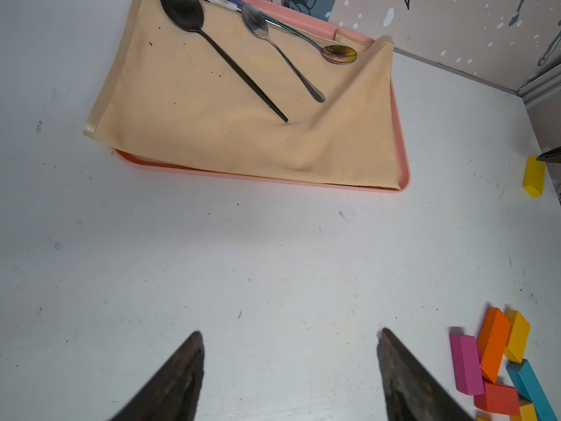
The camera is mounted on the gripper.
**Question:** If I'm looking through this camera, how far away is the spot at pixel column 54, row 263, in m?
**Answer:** 0.205 m

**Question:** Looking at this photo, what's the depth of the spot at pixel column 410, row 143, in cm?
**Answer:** 38.3 cm

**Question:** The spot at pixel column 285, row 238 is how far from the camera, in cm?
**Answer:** 27.2 cm

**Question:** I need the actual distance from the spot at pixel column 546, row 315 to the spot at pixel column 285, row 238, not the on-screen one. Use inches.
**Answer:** 18.3 in

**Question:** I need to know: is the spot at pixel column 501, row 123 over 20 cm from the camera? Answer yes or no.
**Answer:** Yes

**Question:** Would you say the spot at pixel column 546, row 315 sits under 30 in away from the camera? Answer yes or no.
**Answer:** Yes

